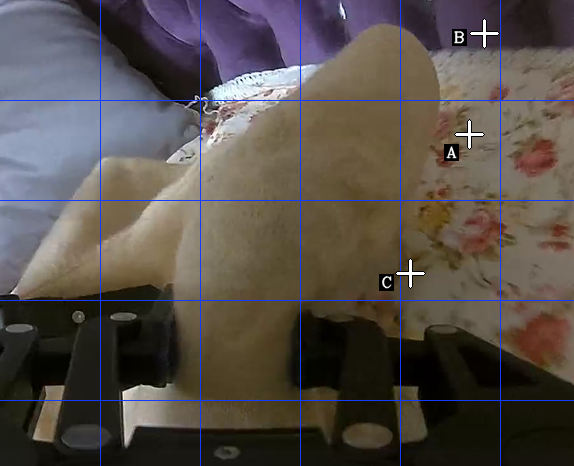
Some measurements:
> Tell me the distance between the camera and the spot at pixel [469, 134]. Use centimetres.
About 25.8 cm.
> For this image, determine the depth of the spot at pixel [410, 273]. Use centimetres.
Approximately 21.9 cm.
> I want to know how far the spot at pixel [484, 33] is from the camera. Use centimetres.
The spot at pixel [484, 33] sits about 31.1 cm away.
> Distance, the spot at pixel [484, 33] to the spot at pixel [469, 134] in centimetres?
Roughly 11.2 cm in a straight line.
